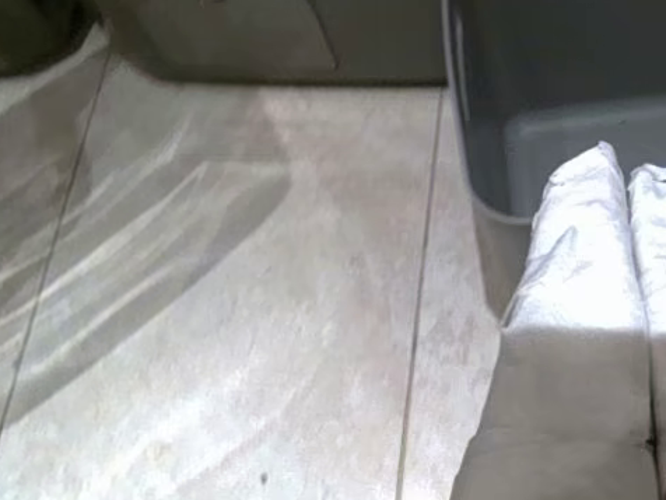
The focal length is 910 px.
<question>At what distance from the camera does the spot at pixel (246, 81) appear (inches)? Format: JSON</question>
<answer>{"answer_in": 34.5}</answer>
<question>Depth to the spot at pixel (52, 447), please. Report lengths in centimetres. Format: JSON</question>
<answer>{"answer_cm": 79.8}</answer>
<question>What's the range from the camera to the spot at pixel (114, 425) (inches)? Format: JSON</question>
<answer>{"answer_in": 31.2}</answer>
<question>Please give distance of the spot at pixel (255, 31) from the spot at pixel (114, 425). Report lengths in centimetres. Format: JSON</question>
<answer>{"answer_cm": 34.1}</answer>
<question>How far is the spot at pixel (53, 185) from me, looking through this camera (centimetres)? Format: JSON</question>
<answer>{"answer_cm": 90.1}</answer>
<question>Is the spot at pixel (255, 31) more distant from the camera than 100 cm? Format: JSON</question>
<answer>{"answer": false}</answer>
